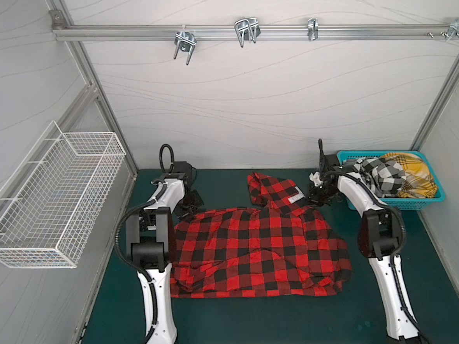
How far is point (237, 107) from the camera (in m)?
1.05
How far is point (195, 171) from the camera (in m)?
0.96
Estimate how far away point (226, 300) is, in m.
0.87
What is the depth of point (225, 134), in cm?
113.8
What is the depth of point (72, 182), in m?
0.77
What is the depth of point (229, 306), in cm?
86.2
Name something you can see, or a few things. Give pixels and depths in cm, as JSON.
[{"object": "red black plaid shirt", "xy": [276, 244], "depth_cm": 100.3}, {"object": "black white checked shirt", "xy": [389, 174], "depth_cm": 107.0}, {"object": "yellow plaid shirt", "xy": [419, 183], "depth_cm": 105.1}, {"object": "white wire basket", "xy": [44, 213], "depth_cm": 69.8}]
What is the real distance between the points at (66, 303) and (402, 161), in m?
1.23
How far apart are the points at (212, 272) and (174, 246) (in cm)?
27.4
